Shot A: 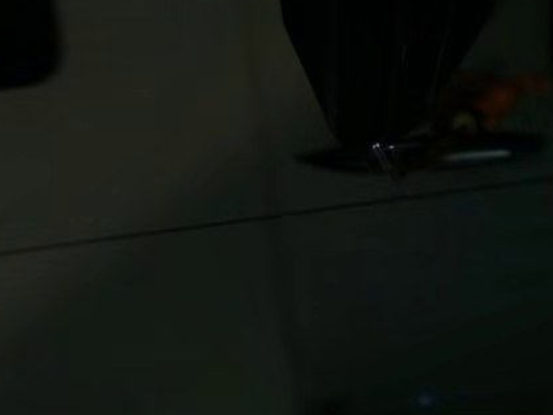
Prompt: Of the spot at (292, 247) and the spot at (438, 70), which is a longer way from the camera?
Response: spot at (292, 247)

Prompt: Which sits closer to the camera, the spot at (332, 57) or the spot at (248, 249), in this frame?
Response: spot at (332, 57)

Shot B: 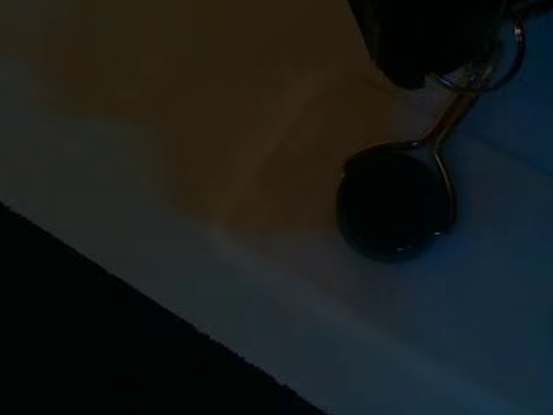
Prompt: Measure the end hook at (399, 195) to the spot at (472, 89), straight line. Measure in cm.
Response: 2.5

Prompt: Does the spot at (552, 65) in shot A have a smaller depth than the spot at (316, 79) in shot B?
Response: No

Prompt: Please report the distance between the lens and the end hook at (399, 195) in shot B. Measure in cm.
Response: 11.6

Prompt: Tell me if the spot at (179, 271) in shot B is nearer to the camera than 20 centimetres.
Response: Yes

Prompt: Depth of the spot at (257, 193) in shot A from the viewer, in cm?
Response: 64.8

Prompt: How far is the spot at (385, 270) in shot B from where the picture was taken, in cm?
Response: 11.5

